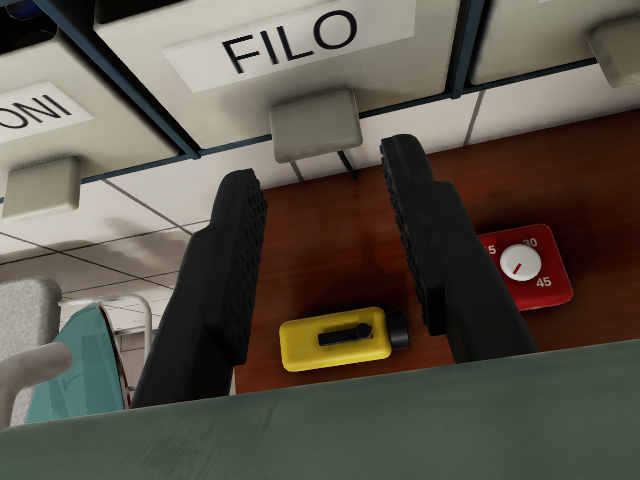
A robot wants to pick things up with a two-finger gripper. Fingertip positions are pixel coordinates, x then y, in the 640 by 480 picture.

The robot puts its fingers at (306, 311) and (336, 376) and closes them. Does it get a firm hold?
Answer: Yes

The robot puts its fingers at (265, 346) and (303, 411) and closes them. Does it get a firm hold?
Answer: No

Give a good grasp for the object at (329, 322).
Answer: [[339, 304], [351, 375]]

